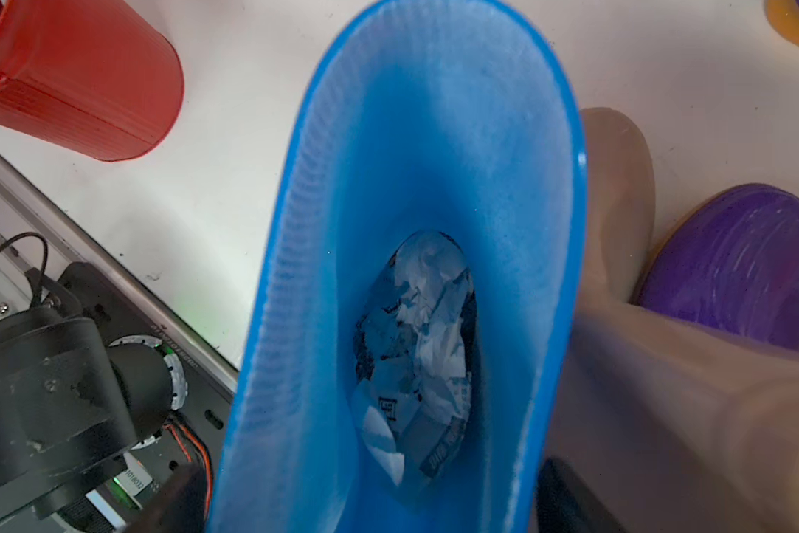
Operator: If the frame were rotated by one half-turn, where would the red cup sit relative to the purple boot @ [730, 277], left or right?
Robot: right
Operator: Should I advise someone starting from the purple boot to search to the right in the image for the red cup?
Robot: no
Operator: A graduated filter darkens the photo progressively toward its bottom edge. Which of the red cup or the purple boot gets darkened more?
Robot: the purple boot
